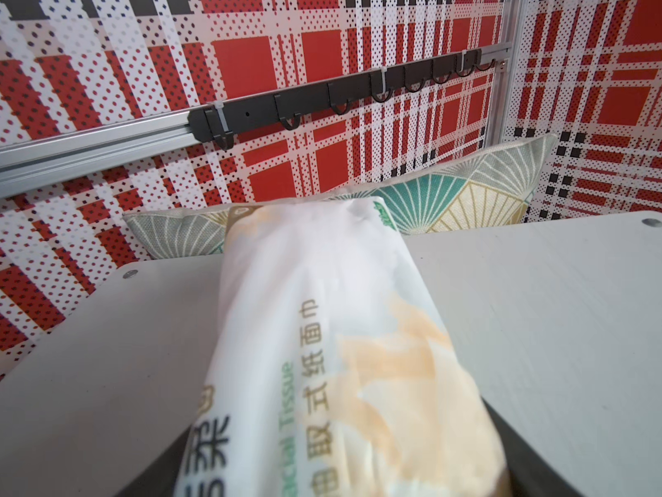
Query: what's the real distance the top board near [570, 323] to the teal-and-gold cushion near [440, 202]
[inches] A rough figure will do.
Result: ~6 in
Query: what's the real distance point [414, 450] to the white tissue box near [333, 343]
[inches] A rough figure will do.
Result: ~1 in
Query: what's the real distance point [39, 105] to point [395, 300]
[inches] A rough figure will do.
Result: ~13 in
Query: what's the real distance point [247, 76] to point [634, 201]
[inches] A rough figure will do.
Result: ~34 in
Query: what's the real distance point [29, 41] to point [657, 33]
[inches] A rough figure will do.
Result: ~36 in
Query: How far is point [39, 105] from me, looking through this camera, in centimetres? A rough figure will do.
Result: ~24 cm
